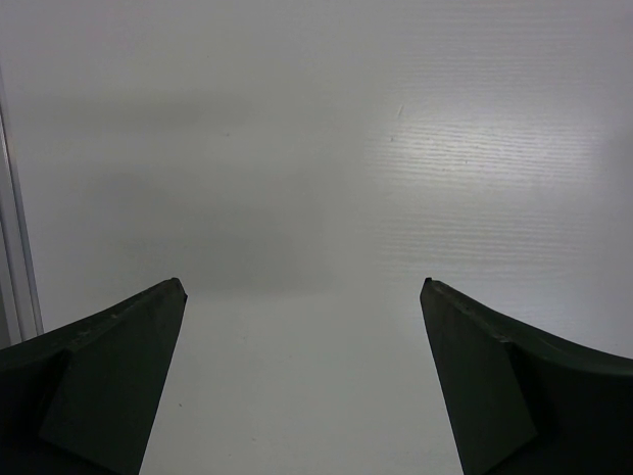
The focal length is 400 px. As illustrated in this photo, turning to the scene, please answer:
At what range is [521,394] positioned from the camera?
0.250 feet

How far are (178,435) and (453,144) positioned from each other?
330 millimetres

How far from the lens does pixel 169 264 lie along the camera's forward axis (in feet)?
1.02

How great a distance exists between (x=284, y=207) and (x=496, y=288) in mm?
177

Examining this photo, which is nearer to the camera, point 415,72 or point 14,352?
point 14,352

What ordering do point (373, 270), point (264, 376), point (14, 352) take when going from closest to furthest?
point (14, 352), point (373, 270), point (264, 376)

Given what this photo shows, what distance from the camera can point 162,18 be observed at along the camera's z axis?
0.891 ft

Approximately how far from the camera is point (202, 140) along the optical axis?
0.29 metres

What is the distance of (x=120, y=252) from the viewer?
30.9 centimetres

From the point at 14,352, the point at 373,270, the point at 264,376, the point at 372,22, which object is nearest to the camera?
the point at 14,352

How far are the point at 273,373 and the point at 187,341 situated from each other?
75mm

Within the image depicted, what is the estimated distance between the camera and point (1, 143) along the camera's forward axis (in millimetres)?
293

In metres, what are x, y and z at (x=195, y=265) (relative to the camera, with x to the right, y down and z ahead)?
(-0.094, 0.021, 0.311)

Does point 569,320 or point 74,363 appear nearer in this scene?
point 74,363

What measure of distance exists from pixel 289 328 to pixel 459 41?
24.4 cm

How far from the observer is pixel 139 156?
0.29 m

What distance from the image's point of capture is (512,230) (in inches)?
11.83

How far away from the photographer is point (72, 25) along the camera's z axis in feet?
0.90

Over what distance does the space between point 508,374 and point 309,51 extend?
0.25 meters

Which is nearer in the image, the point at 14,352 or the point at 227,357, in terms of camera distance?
the point at 14,352

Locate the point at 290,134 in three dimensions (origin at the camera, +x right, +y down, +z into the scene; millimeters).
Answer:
(-19, -74, 287)

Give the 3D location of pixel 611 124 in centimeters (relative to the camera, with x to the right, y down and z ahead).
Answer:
(21.1, -8.1, 28.2)

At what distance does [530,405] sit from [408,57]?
0.26 m
